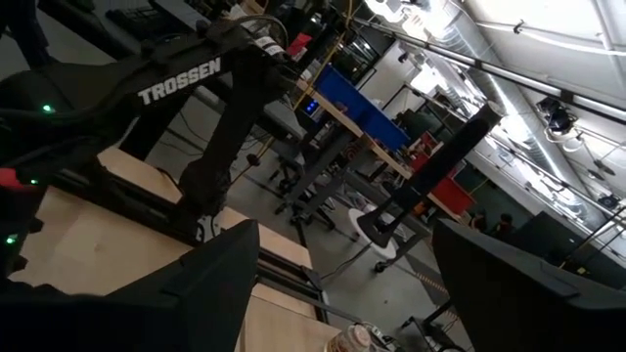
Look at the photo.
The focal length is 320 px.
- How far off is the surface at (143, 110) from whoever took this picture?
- Close to 310 millimetres.
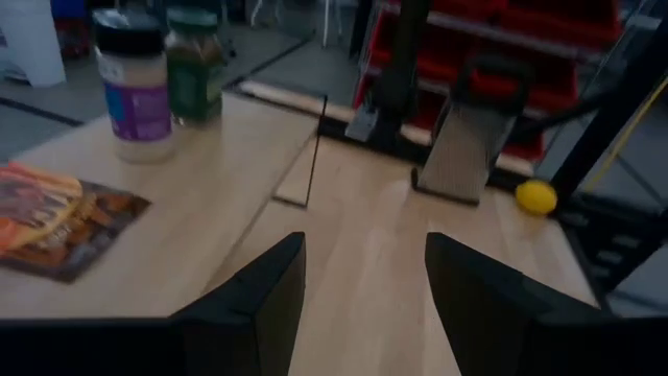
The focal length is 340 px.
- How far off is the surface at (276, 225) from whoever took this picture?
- Close to 484 millimetres.
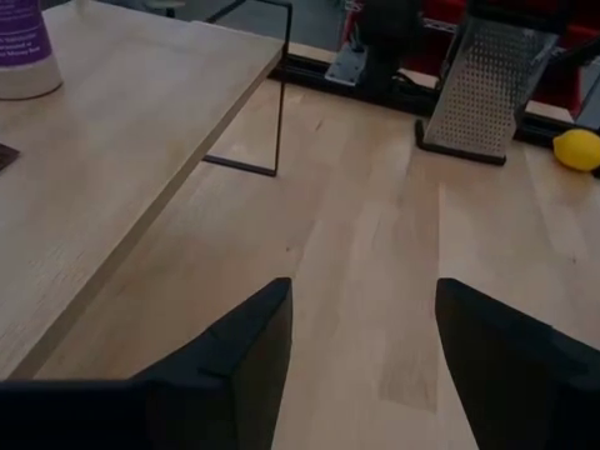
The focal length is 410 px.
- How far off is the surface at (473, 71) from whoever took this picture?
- Close to 483 millimetres.
